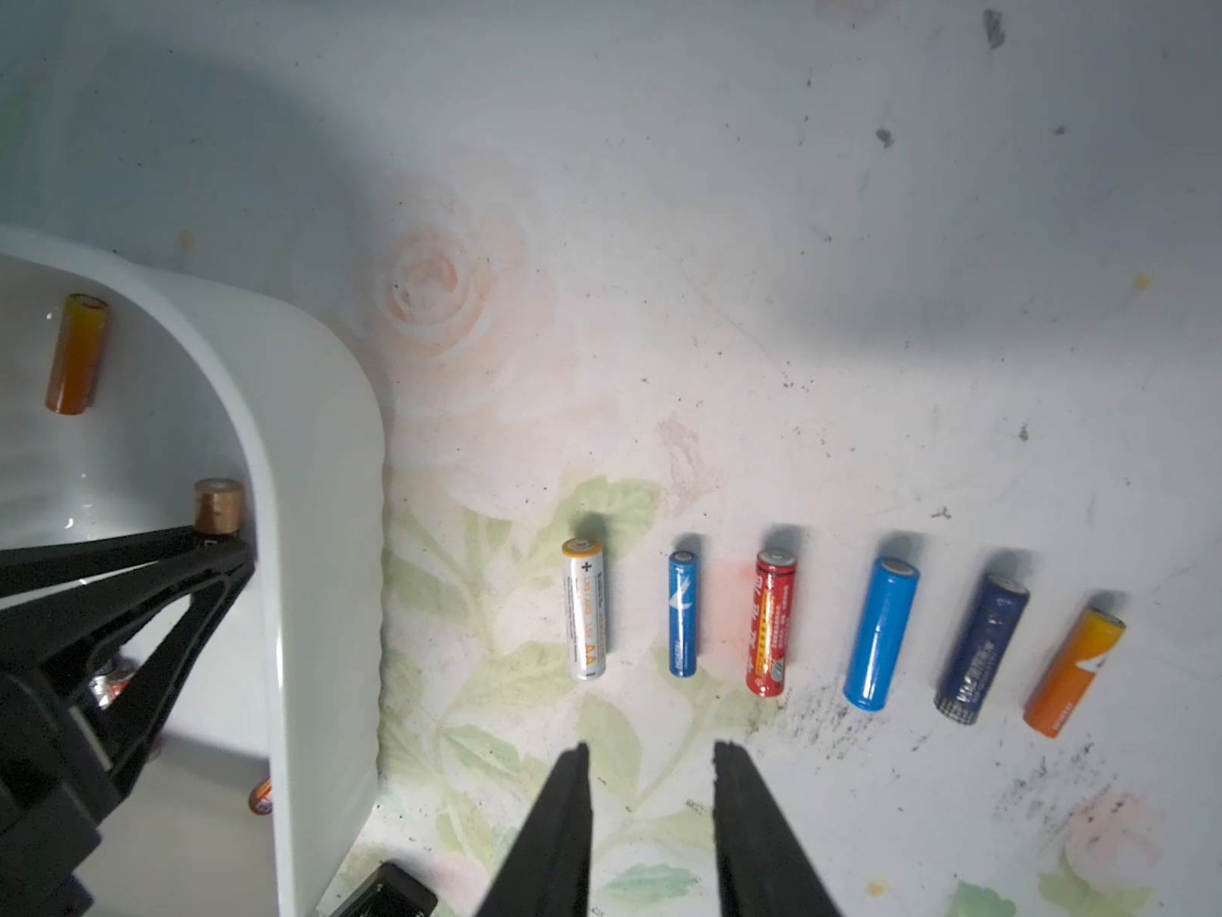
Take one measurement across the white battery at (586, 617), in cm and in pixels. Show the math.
True size: about 5.0 cm
Opposite edges: (582, 539), (590, 679)
Size in the image = sqrt((590 - 582)^2 + (679 - 539)^2) = 140 px
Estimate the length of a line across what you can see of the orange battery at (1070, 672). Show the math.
True size: about 4.5 cm
Opposite edges: (1035, 730), (1108, 614)
Size in the image = sqrt((1108 - 1035)^2 + (730 - 614)^2) = 137 px
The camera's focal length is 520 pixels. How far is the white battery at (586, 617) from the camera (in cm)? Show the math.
Depth = focal length * true size / size in the image = 520 * 5.0 / 140 = 18.6 cm
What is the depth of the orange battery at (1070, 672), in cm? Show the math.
Depth = focal length * true size / size in the image = 520 * 4.5 / 137 = 17.1 cm
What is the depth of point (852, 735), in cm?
19.5
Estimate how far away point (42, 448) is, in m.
0.205
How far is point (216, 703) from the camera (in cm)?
23.3
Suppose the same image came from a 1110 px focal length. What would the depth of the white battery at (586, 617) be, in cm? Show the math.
Depth = focal length * true size / size in the image = 1110 * 5.0 / 140 = 39.6 cm
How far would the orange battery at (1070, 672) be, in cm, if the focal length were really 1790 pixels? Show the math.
Depth = focal length * true size / size in the image = 1790 * 4.5 / 137 = 58.8 cm
